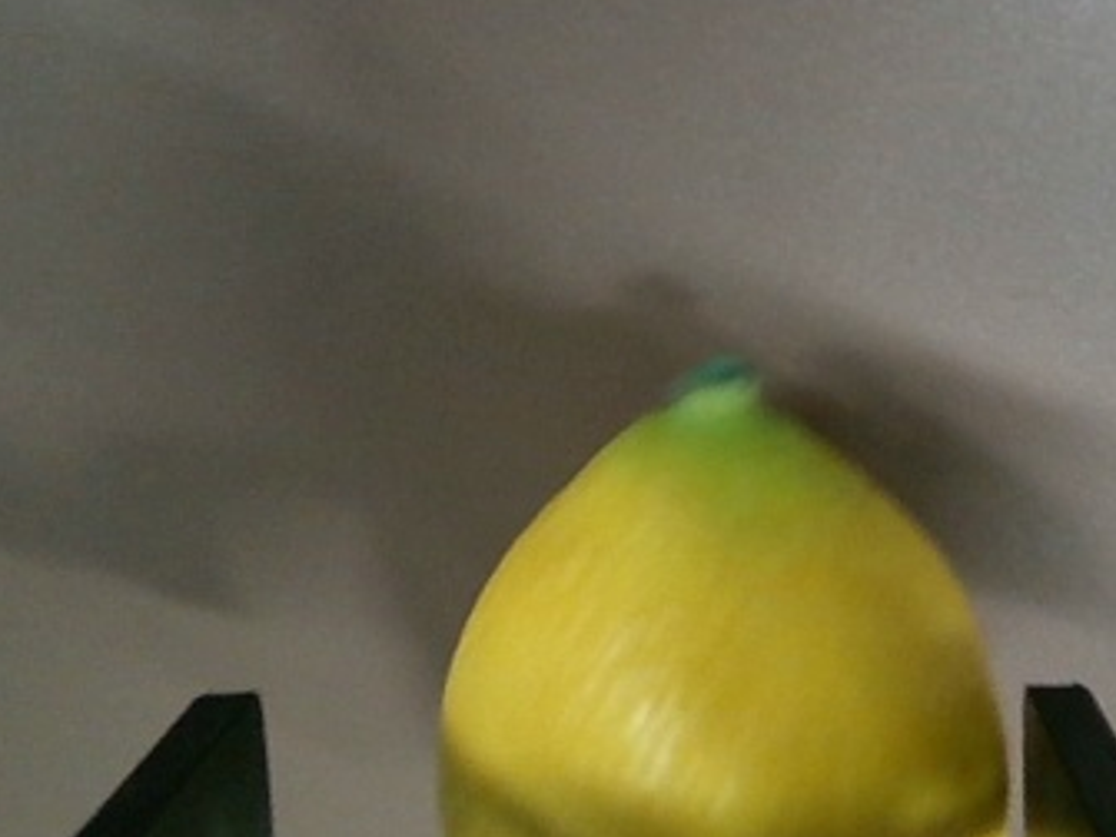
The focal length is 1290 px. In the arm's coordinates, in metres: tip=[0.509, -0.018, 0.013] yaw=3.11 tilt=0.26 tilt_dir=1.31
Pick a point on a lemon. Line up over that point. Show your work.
Lemon: pixel (729, 732)
Where the gripper would land: (647, 705)
Error right in the image ~ 0.012 m
Error up in the image ~ 0.025 m, ignoring height (the point only appears below the landing spot because of the viewpoint)
Image right, in the arm's axes = (cos(yaw), sin(yaw)) = (cos(3.11), sin(3.11)) = (-1.000, 0.032)
Image up, in the arm's axes = (-sin(yaw), cos(yaw)) = (-0.032, -1.000)
Move = error right * image right + error up * image up = 0.012 * (-1.000, 0.032) + 0.025 * (-0.032, -1.000) = (-0.013, -0.025) m
Target = tip + move = (0.509, -0.018) + (-0.013, -0.025) = (0.496, -0.043) m
Length of the move = sqrt((-0.013)**2 + (-0.025)**2) = 0.028 m
Lined up to begin with (within 0.02 m)? 0.028 >= 0.02, so no
